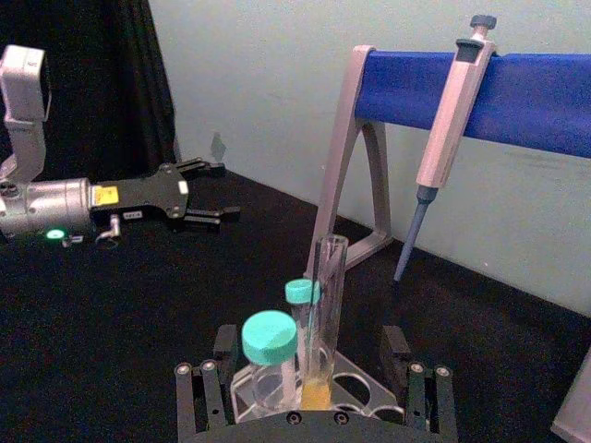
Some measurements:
(1) distance from the surface at [503, 357] to the surface at [58, 244]? Tell me briefly.
Solution: It's about 24.6 inches.
(2) What depth would a depth sensor at the camera report for the surface at [72, 17]? Tell me briefly.
Solution: 31.6 inches.
(3) Need depth of the surface at [503, 357] from the camera. Tell me briefly.
Solution: Maybe 13.8 inches.
